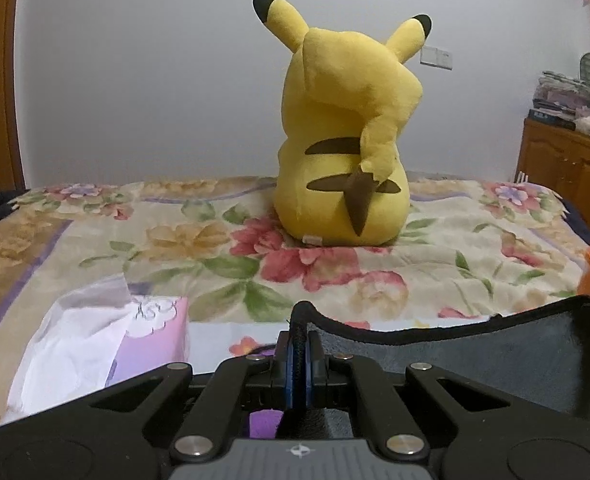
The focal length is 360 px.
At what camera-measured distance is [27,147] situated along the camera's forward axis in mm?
1370

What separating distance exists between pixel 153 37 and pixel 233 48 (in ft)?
1.17

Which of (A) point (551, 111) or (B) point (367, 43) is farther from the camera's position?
(A) point (551, 111)

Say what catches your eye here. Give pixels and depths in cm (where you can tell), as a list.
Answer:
- floral bedspread [203, 241]: 59.1 cm
- towel [482, 357]
- yellow plush toy [342, 150]: 54.7 cm
- tissue box [106, 347]: 22.8 cm

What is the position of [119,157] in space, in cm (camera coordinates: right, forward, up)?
(-80.5, 147.8, 38.7)

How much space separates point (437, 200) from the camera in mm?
807

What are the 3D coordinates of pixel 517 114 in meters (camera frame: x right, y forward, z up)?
(1.183, 1.566, 0.691)

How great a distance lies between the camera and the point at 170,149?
1498mm

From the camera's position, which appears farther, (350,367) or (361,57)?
(361,57)

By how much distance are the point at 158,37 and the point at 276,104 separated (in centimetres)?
60.8

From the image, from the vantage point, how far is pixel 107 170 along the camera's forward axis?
149.4 cm

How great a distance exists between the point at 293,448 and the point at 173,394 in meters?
0.04

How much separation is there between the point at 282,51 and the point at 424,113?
715 millimetres

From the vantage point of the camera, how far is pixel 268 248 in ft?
1.88

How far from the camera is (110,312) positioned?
26.2cm

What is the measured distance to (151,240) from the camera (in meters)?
0.58

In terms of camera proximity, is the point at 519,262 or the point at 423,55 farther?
the point at 423,55

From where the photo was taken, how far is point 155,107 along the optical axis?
140.8cm
